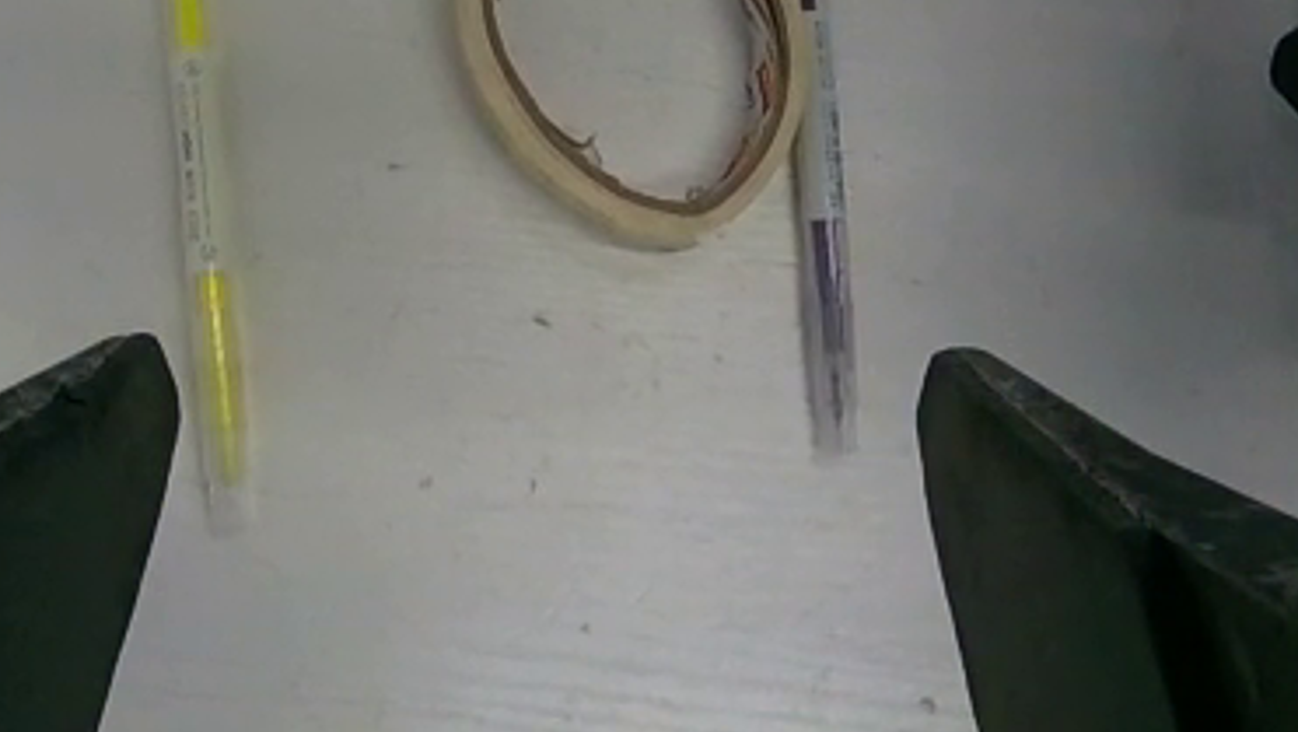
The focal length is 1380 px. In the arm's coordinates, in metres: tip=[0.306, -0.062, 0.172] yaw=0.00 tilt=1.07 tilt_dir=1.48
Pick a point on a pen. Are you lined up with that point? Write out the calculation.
Pen: pixel (820, 197)
Where the gripper would land if lowered vertically: (450, 422)
Offset right in the picture ≈ 0.083 m
Offset up in the picture ≈ 0.051 m
Picture right, in the arm's axes = (cos(yaw), sin(yaw)) = (cos(0.00), sin(0.00)) = (1.000, 0.000)
Picture up, in the arm's axes = (-sin(yaw), cos(yaw)) = (0.000, 1.000)
Move = offset right × picture right + offset up × picture up = 0.083 × (1.000, 0.000) + 0.051 × (0.000, 1.000) = (0.083, 0.051) m
Target = tip + move = (0.306, -0.062) + (0.083, 0.051) = (0.389, -0.011) m
Distance to move = √(0.083² + 0.051²) = 0.097 m
Lined up (within 0.02 m)? 0.097 ≥ 0.02, so no
